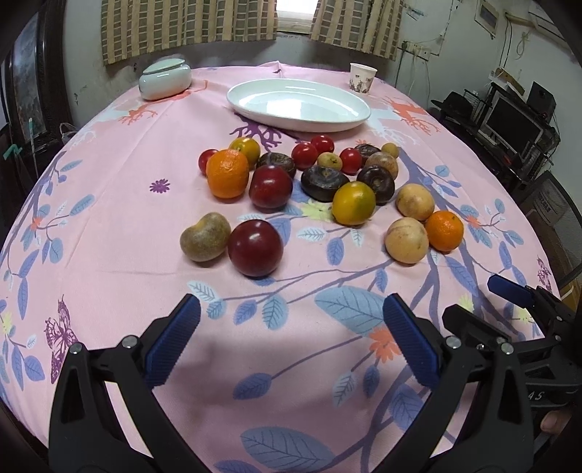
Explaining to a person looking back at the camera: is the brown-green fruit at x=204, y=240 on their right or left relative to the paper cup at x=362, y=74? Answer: Right
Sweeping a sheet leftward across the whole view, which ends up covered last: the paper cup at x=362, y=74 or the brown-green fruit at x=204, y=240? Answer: The brown-green fruit
